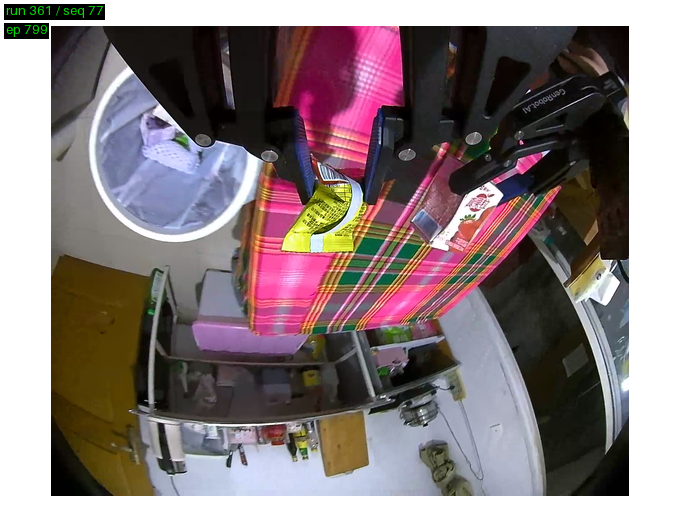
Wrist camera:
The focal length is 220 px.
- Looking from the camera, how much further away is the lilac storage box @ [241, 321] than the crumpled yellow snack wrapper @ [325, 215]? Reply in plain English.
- The range offset of the lilac storage box @ [241, 321] beyond the crumpled yellow snack wrapper @ [325, 215] is 70.8 centimeters.
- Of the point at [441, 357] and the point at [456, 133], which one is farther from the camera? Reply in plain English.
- Of the point at [456, 133] and the point at [441, 357], the one with the larger depth is the point at [441, 357].
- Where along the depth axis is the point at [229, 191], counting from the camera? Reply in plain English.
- Along the camera's viewing axis, the point at [229, 191] is 25.1 centimeters out.
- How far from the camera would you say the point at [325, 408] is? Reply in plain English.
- The camera sees the point at [325, 408] at a depth of 103.8 centimeters.
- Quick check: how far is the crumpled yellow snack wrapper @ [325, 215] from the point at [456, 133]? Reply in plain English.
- The 3D distance between the crumpled yellow snack wrapper @ [325, 215] and the point at [456, 133] comes to 7.8 centimeters.
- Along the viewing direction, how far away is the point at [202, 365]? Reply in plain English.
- The camera sees the point at [202, 365] at a depth of 86.4 centimeters.
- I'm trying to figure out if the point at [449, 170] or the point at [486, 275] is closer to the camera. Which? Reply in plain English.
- For the point at [449, 170] versus the point at [486, 275], closer to the camera is the point at [449, 170].
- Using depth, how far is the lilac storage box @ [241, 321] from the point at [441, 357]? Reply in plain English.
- In the real scene, the lilac storage box @ [241, 321] and the point at [441, 357] are separated by 132.1 centimeters, point to point.
